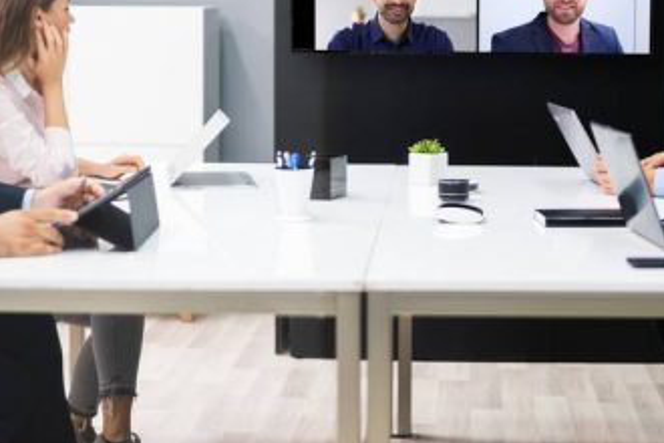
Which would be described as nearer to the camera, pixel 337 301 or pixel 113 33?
pixel 337 301

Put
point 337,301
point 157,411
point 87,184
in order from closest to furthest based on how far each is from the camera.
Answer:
point 337,301 < point 87,184 < point 157,411

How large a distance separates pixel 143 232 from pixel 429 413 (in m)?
1.98

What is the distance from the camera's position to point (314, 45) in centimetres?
563

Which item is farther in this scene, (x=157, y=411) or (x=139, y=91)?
(x=139, y=91)

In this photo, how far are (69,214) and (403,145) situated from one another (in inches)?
114

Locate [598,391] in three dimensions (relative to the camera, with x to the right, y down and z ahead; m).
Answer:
(0.84, 0.54, 5.09)

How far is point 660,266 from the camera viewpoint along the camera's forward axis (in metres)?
2.77

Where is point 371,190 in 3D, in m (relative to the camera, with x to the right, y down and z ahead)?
(0.10, -0.08, 3.93)

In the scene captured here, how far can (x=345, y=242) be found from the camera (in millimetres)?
3061

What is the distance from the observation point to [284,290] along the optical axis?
266 cm

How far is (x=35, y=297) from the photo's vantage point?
2648mm

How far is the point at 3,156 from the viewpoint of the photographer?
3729 millimetres

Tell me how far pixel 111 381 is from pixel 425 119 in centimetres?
211

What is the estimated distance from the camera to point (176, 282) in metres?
2.65

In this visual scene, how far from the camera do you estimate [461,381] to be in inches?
208

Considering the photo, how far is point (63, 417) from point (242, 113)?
379 cm

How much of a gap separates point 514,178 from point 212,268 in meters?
1.59

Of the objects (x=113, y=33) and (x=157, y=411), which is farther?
(x=113, y=33)

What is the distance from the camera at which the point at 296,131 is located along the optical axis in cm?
568

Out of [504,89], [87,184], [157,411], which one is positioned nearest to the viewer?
[87,184]

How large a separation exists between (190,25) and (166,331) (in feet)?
3.93

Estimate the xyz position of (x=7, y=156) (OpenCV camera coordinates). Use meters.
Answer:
(-0.75, -0.15, 3.72)
